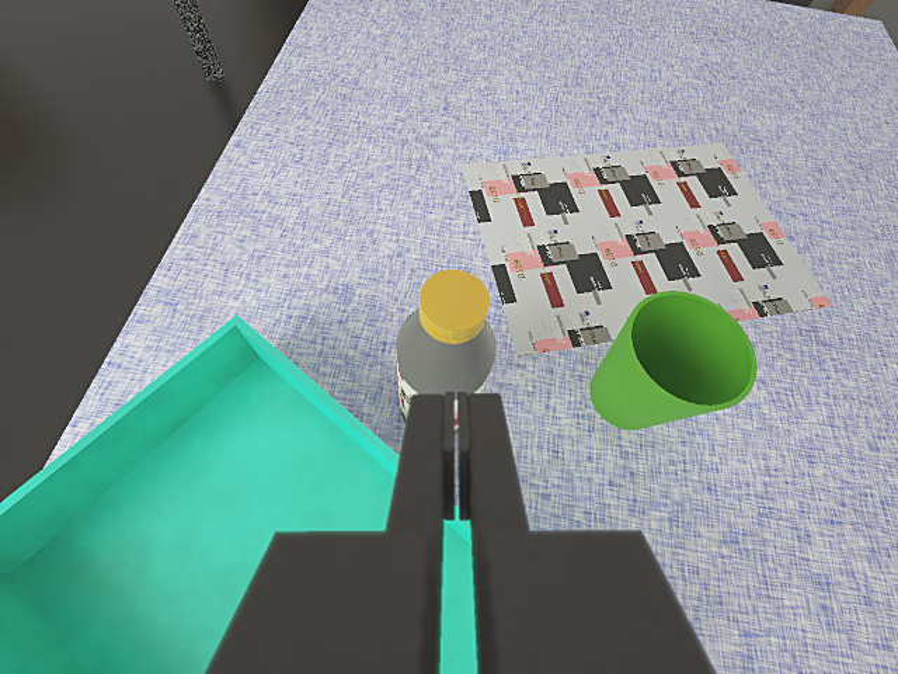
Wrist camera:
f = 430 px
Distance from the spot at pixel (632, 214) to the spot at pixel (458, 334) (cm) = 31.5
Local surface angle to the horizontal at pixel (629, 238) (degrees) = 0
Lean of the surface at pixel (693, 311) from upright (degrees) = 8
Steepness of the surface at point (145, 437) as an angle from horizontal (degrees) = 90
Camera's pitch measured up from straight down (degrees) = 27
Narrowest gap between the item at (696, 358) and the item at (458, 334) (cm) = 8.1
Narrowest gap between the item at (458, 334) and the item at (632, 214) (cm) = 5.0
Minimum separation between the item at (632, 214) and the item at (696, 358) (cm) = 1.8
